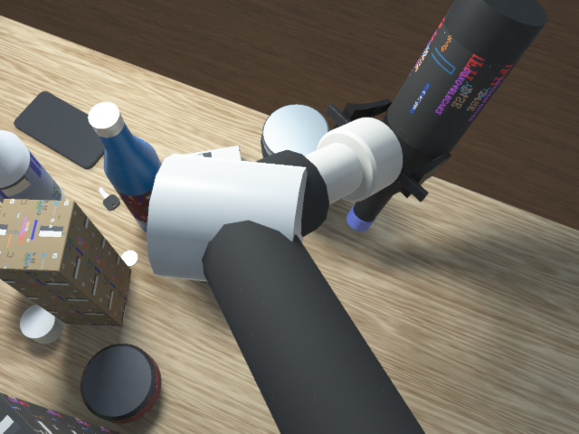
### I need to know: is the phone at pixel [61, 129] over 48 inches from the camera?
Nope.

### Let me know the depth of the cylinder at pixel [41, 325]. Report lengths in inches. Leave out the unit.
29.0

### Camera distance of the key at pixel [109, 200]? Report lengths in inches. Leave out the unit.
32.6

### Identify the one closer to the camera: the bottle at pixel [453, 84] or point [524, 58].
bottle at pixel [453, 84]

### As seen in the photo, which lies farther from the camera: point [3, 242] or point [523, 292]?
point [523, 292]

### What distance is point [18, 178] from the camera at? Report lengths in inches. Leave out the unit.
28.4

